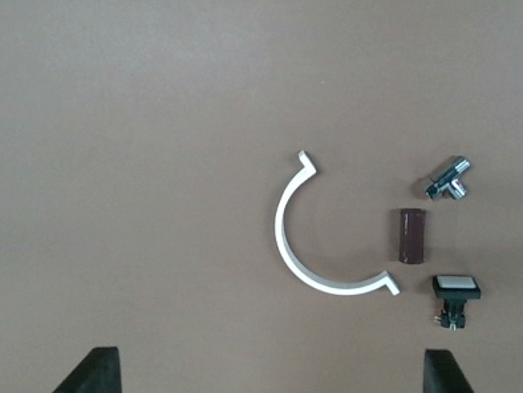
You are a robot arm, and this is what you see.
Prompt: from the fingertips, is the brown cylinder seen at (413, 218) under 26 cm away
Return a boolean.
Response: false

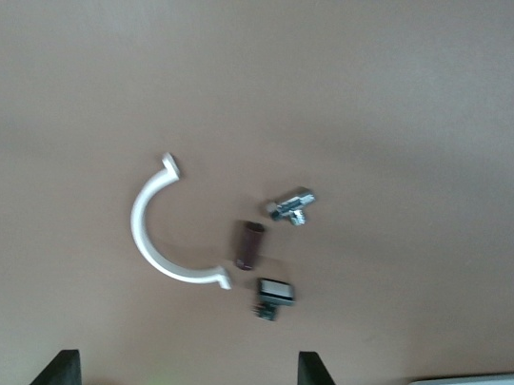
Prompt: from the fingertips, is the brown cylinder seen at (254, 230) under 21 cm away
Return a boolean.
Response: false

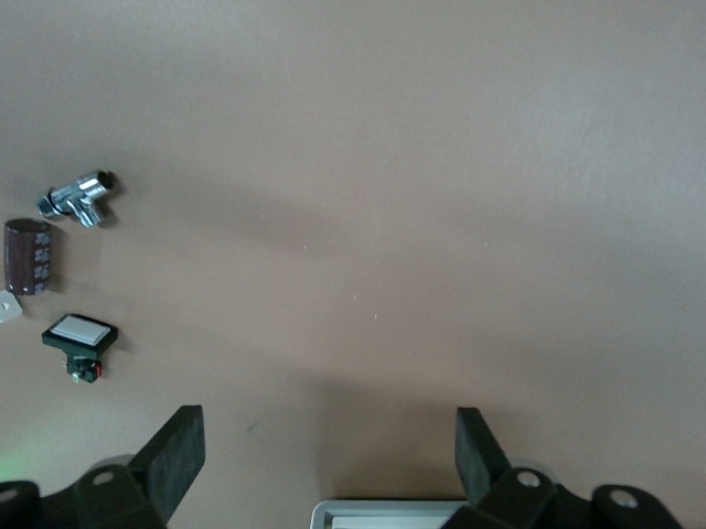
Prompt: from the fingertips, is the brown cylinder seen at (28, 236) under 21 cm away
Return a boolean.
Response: false

